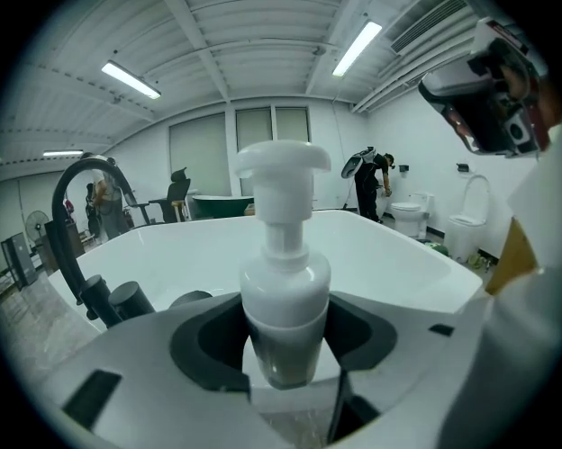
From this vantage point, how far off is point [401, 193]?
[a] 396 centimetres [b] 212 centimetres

b

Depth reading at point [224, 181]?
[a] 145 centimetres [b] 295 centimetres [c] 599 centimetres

b

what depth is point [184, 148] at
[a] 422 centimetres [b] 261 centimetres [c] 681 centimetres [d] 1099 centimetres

b

